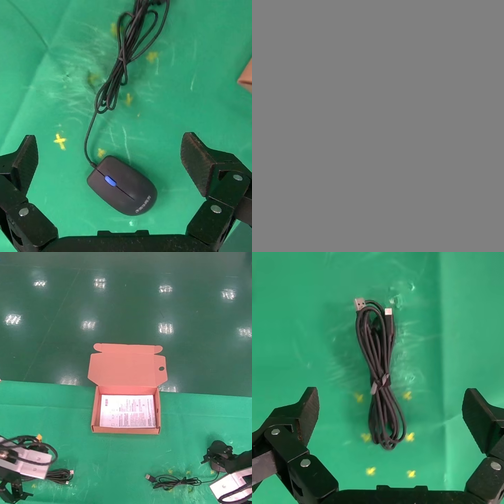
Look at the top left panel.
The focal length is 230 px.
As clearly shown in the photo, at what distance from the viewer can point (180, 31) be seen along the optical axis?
11.37 inches

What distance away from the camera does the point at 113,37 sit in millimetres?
261

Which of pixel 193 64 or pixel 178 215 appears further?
pixel 178 215

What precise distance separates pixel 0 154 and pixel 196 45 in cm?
27.7

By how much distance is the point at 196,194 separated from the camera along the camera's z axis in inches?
15.37

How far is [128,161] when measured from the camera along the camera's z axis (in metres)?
0.323

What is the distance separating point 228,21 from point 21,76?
0.263 meters

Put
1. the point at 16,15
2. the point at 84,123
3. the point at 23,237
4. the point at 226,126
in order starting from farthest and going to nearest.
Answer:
the point at 226,126
the point at 84,123
the point at 16,15
the point at 23,237

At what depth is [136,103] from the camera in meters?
0.298

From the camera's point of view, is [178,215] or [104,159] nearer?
[104,159]

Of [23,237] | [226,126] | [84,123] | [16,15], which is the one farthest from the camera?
[226,126]

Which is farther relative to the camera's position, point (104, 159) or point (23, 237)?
point (104, 159)

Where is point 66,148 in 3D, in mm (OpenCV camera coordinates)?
(-76, 28, 284)

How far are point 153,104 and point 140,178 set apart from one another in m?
0.101

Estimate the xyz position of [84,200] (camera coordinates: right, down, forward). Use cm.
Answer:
(-5.9, 10.7, 31.9)

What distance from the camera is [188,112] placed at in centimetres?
33.0

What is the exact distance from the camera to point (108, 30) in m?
0.257

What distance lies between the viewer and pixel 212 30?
303 millimetres

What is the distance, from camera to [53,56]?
0.800 ft

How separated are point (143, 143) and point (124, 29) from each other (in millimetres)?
148

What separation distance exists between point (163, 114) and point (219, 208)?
236 millimetres

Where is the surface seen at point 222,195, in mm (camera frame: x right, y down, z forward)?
(36, 27, 93)

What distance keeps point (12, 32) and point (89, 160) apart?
17.4cm
